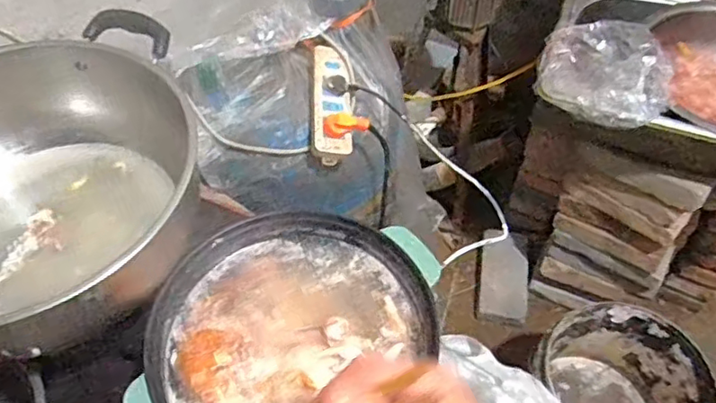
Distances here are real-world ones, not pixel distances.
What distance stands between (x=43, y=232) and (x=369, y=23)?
23.00 inches

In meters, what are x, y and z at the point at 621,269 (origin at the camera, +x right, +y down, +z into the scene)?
(0.571, 0.147, 1.285)

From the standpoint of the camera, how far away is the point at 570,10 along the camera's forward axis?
42.97 inches

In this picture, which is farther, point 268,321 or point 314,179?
point 314,179

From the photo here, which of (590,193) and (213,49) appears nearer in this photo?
(213,49)

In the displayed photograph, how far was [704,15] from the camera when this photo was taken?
1.130 metres

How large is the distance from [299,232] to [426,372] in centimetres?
31.0

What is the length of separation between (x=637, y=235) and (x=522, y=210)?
17.20 inches

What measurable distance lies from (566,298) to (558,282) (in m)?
0.047

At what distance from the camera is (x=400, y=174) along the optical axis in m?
1.084

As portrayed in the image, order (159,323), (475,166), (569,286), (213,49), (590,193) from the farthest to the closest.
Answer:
(475,166) → (569,286) → (590,193) → (213,49) → (159,323)

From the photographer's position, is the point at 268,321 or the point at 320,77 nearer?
the point at 268,321

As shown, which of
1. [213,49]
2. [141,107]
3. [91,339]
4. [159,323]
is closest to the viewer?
[159,323]

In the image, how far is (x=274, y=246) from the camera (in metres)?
0.615

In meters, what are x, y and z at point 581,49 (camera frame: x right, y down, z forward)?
(0.391, -0.267, 1.036)

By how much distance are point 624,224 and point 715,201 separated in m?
0.232

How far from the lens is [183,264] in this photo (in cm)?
55.5

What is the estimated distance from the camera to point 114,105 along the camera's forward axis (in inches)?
26.44

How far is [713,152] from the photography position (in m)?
0.985

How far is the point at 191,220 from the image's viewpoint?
1.812ft

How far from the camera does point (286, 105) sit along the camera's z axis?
34.12 inches

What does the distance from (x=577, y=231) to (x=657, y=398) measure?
36.0 centimetres

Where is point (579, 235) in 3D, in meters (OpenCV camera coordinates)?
(0.479, 0.073, 1.279)
